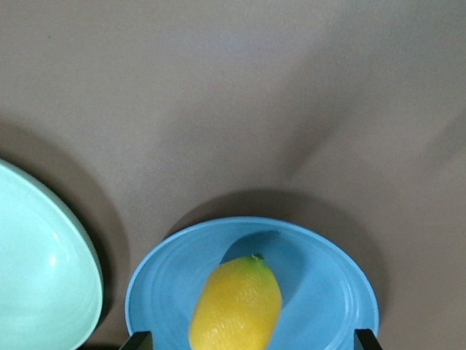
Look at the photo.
To push the mint-green plate at pixel (x=47, y=268) off the farther of the photo's left and right edges, which side of it do I poke, left or right? left
A person stands in front of the camera, facing it. Which of their hands, right or left, is farther from the mint-green plate at pixel (x=47, y=268)? left
